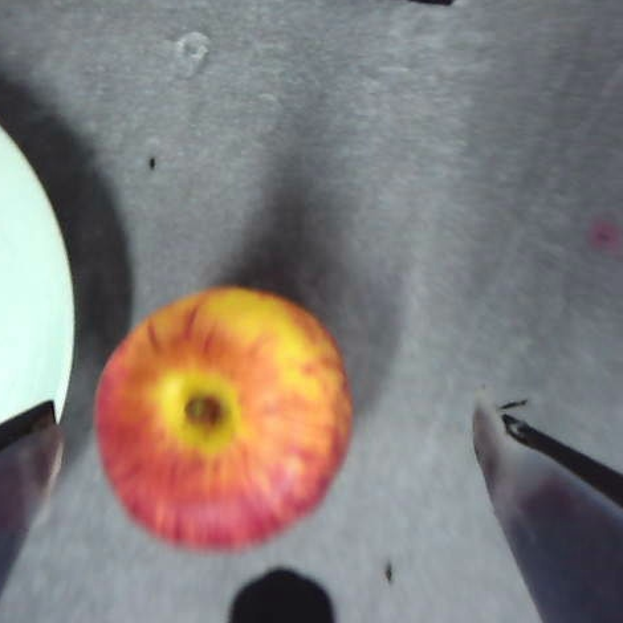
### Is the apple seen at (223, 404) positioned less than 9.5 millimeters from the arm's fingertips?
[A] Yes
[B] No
B

